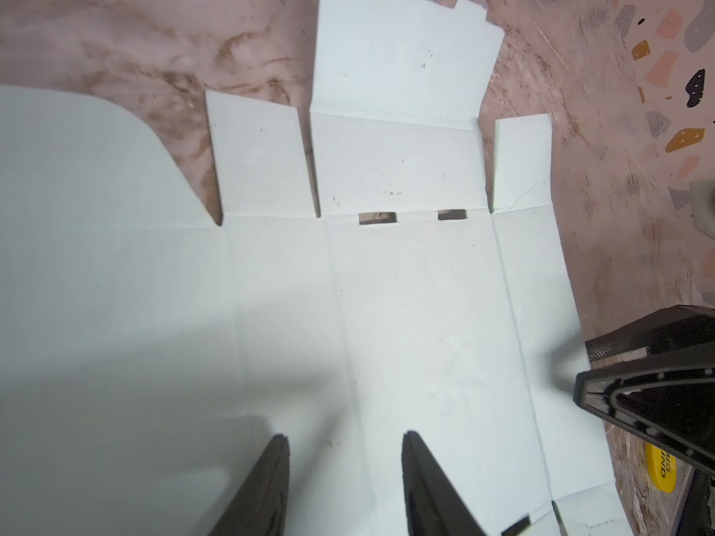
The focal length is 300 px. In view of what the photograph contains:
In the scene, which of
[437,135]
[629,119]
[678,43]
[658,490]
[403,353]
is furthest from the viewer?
[678,43]

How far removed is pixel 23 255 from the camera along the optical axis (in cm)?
7.4

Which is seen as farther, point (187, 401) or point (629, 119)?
point (629, 119)

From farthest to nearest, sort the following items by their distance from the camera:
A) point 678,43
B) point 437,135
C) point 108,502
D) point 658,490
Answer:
point 678,43
point 658,490
point 437,135
point 108,502

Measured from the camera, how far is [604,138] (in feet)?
1.110

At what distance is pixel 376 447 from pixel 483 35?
18.3 centimetres

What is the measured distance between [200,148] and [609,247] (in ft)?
1.128

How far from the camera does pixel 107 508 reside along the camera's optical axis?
0.073 m

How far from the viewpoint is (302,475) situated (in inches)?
3.99

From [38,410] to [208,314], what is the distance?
44 mm

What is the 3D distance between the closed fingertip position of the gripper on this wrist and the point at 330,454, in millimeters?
19

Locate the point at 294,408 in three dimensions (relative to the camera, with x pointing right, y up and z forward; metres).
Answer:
(-0.023, -0.047, 0.104)

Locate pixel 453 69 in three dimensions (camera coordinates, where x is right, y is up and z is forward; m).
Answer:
(0.047, 0.091, 0.155)

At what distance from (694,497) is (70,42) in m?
0.515

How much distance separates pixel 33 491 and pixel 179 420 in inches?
1.26

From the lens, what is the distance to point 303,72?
13.3 cm

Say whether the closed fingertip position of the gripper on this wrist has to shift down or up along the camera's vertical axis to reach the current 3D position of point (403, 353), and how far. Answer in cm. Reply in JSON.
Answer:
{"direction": "up", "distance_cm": 2.0}

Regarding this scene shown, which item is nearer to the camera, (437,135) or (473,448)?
(473,448)

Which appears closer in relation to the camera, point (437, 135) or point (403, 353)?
point (403, 353)

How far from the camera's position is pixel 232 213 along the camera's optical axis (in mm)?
106

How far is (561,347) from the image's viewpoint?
6.84 inches

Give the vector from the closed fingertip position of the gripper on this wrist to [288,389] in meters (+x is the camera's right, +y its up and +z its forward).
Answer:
(-0.020, 0.015, 0.013)

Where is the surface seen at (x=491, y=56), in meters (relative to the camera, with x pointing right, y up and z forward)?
(0.068, 0.101, 0.162)

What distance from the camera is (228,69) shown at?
11.6 centimetres

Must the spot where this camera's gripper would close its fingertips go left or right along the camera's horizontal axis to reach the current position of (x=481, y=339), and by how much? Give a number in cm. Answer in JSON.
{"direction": "right", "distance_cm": 6.7}

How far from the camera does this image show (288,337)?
0.353ft

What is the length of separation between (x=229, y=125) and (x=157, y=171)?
0.101 ft
